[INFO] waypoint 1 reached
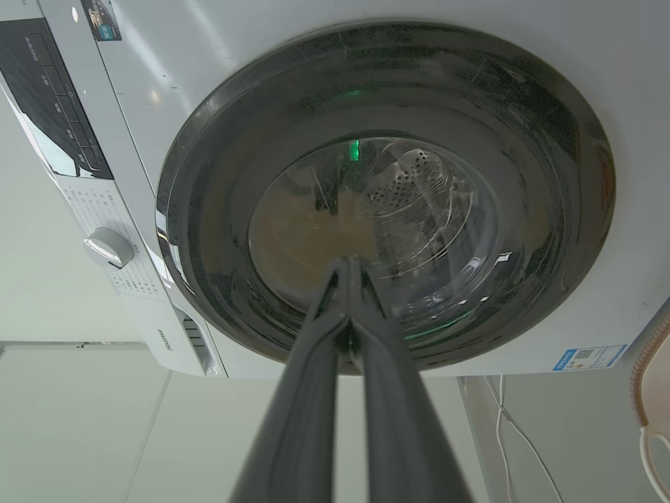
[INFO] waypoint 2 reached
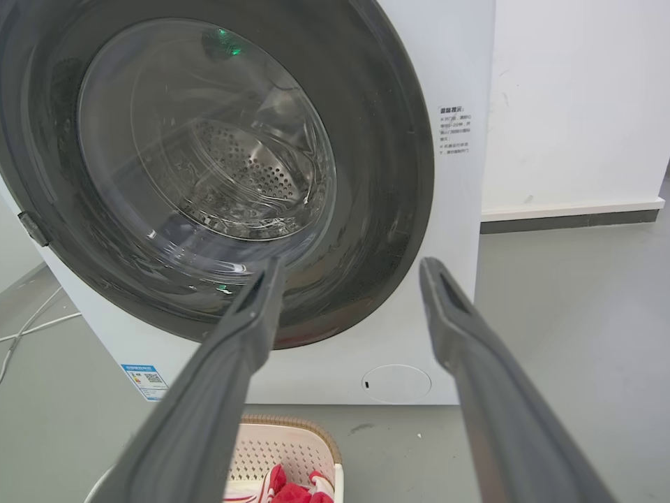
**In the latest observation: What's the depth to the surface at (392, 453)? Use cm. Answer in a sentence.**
That's 58.2 centimeters.

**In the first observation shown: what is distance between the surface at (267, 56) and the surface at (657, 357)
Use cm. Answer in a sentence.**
It comes to 57.2 centimeters.

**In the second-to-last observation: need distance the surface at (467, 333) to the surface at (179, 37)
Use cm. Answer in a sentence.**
They're about 49.7 centimeters apart.

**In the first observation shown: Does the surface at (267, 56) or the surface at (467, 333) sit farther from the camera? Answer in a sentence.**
It's the surface at (467, 333).

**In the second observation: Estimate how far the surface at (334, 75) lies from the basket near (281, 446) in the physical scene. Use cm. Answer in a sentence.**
The distance is about 52.0 centimeters.

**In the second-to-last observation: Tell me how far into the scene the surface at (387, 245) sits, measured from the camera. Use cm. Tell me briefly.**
Maybe 47.9 centimeters.

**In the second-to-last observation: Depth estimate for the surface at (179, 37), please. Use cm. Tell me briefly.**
Close to 29.0 centimeters.

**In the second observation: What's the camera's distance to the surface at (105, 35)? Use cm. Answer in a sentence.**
The depth is 32.8 centimeters.

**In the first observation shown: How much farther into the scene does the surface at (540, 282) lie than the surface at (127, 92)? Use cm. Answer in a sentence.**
The surface at (540, 282) is farther by 8.8 centimeters.

